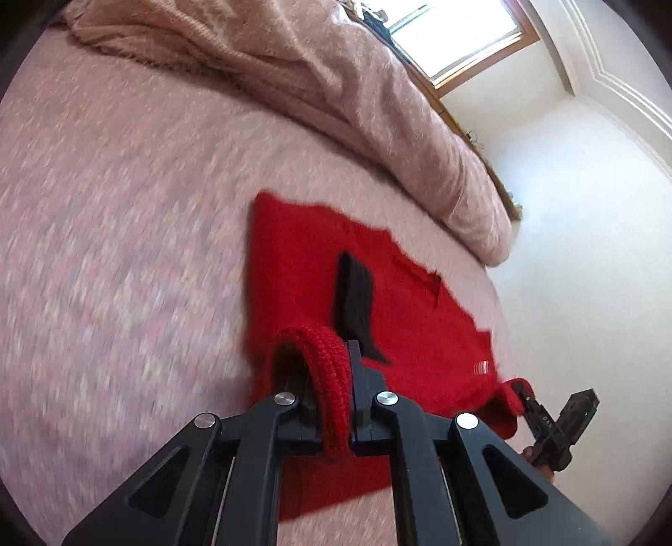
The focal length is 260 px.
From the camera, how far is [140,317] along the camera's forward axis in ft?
0.358

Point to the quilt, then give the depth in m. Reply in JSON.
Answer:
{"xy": [336, 84], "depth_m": 0.240}

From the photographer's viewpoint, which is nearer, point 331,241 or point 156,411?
point 156,411

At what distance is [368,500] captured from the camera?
14.7cm

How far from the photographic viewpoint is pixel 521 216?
171.0cm

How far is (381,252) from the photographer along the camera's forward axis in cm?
29.2

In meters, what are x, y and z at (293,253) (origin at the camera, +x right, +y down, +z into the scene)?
(-0.032, -0.021, 0.189)

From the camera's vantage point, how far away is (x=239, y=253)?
172mm

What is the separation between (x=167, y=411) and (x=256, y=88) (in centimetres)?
33.7

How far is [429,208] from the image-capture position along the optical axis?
20.88 inches

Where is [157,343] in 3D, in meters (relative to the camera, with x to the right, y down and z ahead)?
(-0.096, 0.033, 0.111)

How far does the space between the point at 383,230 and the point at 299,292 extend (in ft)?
0.585

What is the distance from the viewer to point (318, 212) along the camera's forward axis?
241mm

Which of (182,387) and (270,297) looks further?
(270,297)

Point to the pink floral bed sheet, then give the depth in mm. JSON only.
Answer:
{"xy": [125, 209], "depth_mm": 119}

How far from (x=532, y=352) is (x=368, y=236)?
175.7cm

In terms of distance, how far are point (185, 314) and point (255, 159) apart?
0.534 ft

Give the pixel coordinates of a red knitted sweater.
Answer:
(420, 319)

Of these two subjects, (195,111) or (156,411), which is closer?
(156,411)

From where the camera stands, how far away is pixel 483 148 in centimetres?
221.6
